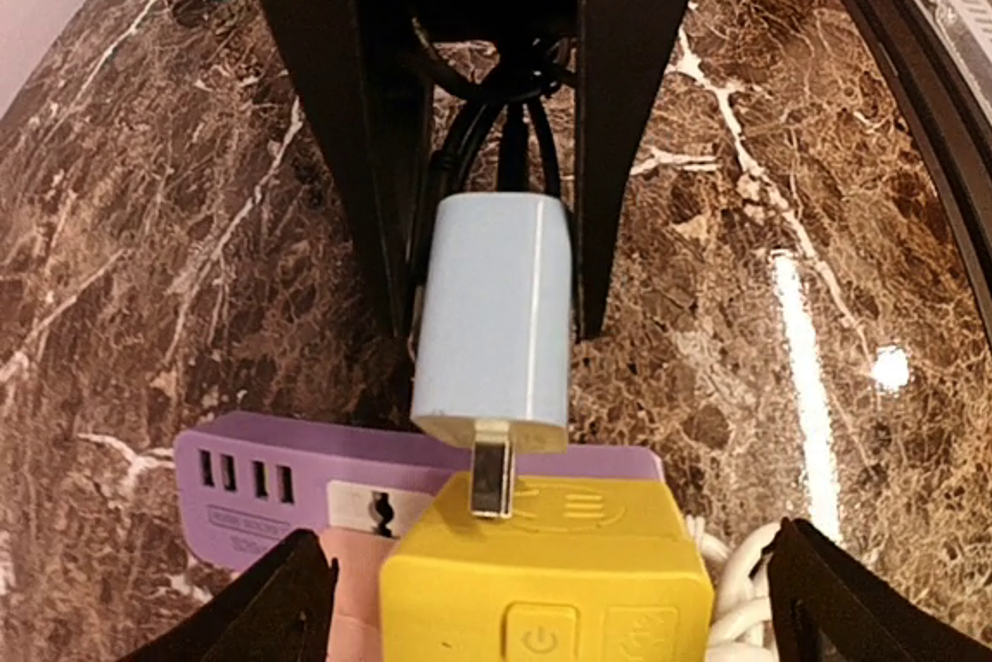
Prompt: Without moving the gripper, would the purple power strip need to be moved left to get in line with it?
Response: no

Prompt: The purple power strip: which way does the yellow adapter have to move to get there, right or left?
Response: left

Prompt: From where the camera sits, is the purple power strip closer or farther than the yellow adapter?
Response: farther

